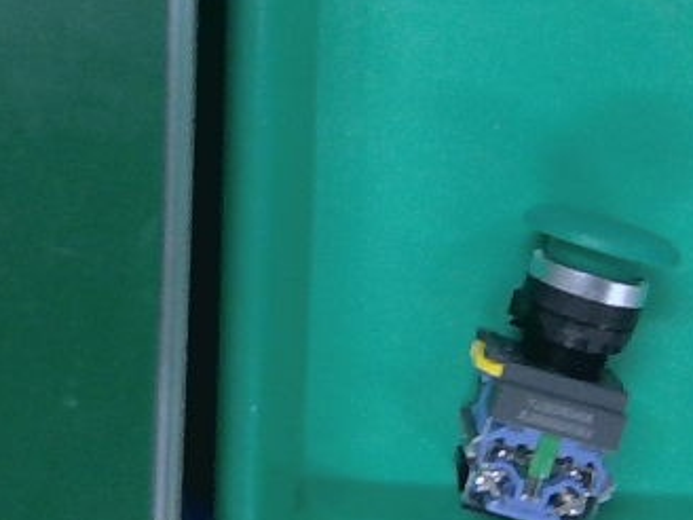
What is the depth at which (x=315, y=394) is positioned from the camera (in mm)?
270

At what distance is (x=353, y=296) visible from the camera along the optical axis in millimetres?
266

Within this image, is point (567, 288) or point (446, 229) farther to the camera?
point (446, 229)

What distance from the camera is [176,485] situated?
214 millimetres

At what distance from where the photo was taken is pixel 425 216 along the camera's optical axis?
26.2 centimetres

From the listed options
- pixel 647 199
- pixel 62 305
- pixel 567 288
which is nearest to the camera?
pixel 62 305

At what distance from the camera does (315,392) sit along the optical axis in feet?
0.887

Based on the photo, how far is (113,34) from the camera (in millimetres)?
197

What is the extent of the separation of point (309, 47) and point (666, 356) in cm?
12.7

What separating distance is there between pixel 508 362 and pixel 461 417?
0.027 metres

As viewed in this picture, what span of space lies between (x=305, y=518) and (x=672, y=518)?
101mm

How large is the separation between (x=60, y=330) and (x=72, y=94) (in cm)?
4.9

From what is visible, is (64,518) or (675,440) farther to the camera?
(675,440)

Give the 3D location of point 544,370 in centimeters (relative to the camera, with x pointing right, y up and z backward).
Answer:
(5.0, -2.8, -24.6)

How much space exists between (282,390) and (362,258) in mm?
43

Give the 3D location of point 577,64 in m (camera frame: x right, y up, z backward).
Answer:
(0.061, 0.051, -0.257)

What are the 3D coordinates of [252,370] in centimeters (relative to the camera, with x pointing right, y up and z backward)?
(-2.1, -2.5, -22.5)

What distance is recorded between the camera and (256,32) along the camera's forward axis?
208mm

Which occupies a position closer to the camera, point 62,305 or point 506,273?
point 62,305

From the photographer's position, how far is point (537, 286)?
24.6cm

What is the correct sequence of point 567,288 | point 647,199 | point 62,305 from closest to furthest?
1. point 62,305
2. point 567,288
3. point 647,199

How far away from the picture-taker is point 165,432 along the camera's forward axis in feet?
0.690

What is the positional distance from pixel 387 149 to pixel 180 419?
0.092 metres
